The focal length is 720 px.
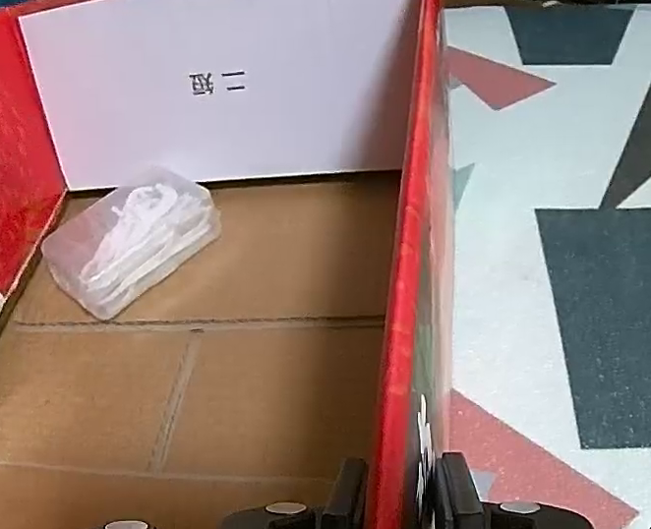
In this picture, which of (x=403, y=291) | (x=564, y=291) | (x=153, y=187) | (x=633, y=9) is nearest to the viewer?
(x=403, y=291)

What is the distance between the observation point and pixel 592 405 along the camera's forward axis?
26.8 cm

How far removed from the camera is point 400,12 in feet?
1.068

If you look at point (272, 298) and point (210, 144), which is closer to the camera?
point (272, 298)

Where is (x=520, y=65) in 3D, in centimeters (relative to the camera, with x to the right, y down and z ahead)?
(13.1, -13.7, 48.0)

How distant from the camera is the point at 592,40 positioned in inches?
19.78

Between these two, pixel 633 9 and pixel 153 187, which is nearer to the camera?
pixel 153 187

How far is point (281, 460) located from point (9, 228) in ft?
0.642

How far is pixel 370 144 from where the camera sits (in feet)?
1.202

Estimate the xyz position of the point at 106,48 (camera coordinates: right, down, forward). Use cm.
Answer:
(-11.2, -10.9, 35.3)

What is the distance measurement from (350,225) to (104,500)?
0.562ft

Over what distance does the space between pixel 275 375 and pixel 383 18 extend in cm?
16.8

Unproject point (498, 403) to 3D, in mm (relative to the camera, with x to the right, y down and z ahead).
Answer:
(66, 54, 277)

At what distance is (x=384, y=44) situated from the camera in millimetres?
335

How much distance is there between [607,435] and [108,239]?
23.7cm

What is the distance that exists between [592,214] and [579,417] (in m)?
0.126

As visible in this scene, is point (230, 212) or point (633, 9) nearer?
point (230, 212)

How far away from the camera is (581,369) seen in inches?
11.12

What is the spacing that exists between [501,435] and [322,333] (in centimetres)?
8.5

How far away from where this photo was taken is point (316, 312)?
0.316 metres

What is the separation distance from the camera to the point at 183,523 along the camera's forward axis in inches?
9.80

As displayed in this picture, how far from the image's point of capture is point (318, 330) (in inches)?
12.11

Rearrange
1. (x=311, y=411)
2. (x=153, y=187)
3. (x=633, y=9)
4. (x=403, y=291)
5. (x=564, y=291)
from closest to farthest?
(x=403, y=291) < (x=311, y=411) < (x=564, y=291) < (x=153, y=187) < (x=633, y=9)
